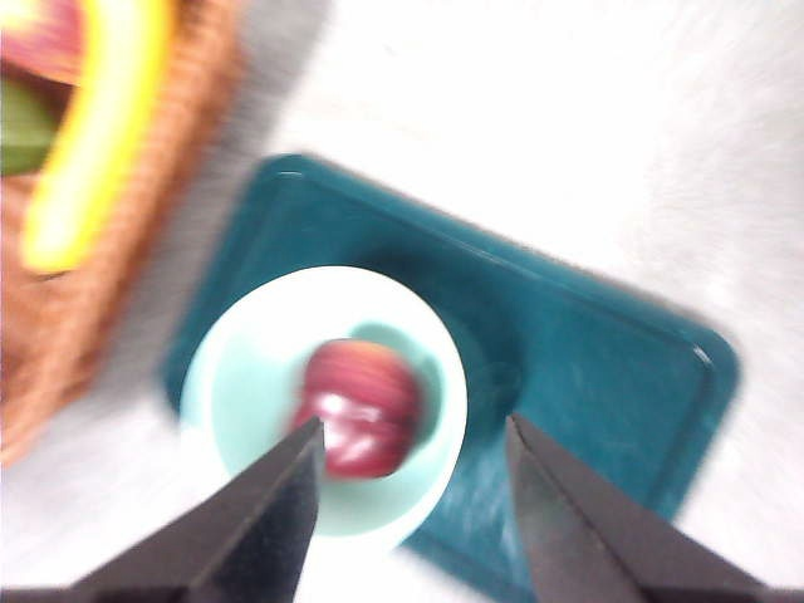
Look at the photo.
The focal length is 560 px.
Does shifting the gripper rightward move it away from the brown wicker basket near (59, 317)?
yes

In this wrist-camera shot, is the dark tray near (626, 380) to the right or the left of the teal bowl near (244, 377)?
right

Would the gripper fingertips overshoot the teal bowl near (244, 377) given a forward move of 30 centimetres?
yes

